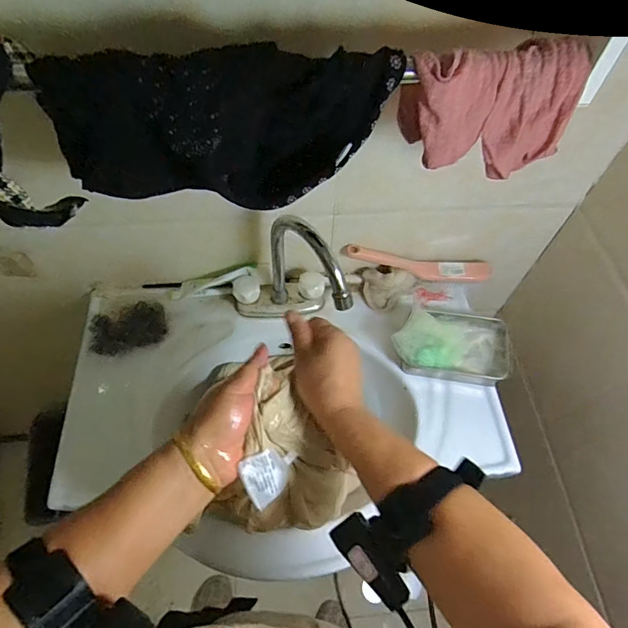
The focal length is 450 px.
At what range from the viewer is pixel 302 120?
364 millimetres

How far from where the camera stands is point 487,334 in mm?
662

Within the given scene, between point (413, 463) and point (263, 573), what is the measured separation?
288 mm

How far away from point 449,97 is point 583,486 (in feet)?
2.09

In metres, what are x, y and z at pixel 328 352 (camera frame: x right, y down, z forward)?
(0.013, 0.034, 0.402)

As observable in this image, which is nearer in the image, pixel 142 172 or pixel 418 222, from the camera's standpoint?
pixel 142 172

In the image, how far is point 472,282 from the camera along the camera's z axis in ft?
2.34

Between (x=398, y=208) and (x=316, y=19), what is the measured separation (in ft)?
0.91

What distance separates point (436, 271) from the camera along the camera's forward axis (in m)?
0.71

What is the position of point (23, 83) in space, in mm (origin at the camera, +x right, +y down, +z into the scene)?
(-213, -168, 328)

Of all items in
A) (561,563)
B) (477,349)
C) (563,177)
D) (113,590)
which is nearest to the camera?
(113,590)

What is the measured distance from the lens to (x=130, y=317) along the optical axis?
2.169ft

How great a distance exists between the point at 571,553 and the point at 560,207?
0.55 meters

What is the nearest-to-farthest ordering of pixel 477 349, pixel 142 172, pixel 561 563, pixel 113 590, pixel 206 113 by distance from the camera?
pixel 113 590, pixel 206 113, pixel 142 172, pixel 477 349, pixel 561 563

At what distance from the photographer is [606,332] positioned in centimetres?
62.3

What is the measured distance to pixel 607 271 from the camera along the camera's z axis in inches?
23.87

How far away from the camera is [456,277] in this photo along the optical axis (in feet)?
2.31

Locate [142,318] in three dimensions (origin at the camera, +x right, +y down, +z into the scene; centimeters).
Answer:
(-25.6, 0.6, 66.7)

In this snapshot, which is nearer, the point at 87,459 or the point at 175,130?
the point at 175,130

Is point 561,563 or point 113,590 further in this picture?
point 561,563

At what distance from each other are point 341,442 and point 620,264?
18.36 inches

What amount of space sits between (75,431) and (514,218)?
2.259 feet

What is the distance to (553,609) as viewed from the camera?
0.812 ft
